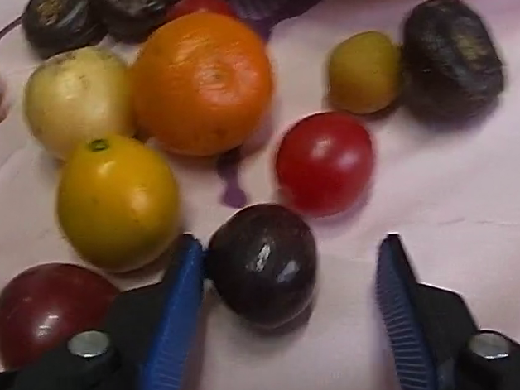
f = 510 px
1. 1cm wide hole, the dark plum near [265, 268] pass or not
no
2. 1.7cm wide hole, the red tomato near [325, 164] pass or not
no
